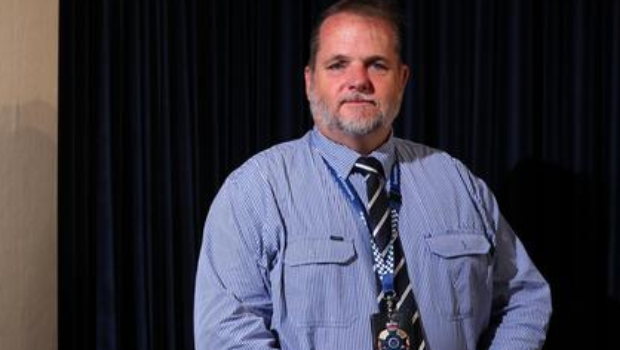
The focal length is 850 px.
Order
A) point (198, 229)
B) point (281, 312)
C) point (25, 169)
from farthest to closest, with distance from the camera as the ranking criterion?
point (198, 229)
point (25, 169)
point (281, 312)

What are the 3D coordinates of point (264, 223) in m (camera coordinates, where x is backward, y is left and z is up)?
(-1.78, 0.09, -0.10)

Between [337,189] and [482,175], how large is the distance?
0.89 meters

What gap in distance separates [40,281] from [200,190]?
608 mm

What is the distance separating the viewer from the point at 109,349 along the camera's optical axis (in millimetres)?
2483

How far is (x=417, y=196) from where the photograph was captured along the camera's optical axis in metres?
1.92

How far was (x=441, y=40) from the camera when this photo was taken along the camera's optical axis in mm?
2638

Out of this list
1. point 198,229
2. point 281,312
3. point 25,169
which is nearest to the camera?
point 281,312

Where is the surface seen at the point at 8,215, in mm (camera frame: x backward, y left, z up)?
(-2191, 796, -107)

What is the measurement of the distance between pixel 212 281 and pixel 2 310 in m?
0.76

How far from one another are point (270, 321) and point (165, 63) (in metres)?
1.10

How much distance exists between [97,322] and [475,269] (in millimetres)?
1198

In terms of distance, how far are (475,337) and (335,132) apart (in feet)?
1.78

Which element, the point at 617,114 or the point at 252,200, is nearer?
the point at 252,200

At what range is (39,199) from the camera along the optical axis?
231 centimetres

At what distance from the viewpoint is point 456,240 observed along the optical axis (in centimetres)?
187

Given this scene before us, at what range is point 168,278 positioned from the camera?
258 cm

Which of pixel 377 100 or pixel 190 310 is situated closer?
pixel 377 100

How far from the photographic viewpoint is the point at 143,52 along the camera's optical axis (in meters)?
2.57

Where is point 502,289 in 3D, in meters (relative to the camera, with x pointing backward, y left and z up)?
(-2.01, -0.45, -0.27)

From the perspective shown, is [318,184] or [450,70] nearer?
[318,184]

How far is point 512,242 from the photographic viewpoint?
2046mm

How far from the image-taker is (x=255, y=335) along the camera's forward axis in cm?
167
